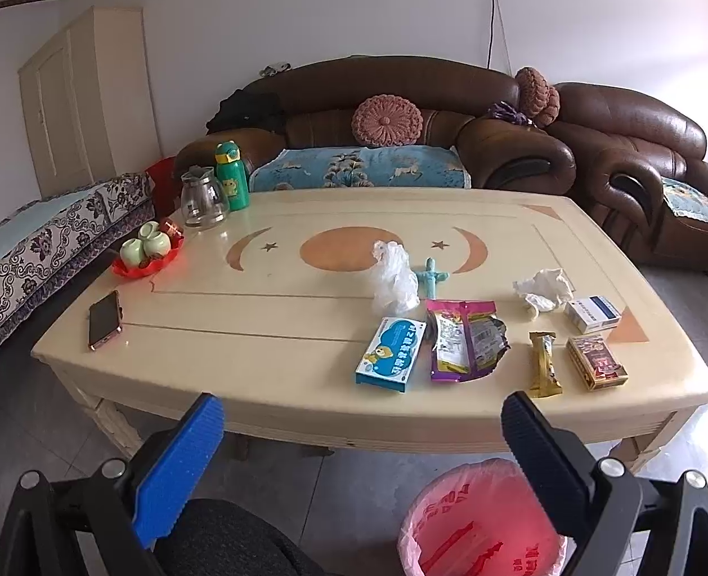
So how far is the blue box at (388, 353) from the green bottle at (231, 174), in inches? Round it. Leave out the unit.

29

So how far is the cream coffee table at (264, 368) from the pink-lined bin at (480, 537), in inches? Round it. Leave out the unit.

23

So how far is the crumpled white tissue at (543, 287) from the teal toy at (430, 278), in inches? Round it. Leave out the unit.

8

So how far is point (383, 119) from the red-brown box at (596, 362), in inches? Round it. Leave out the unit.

64

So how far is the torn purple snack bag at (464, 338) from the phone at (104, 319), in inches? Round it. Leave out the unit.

25

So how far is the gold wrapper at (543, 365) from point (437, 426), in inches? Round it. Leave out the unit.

6

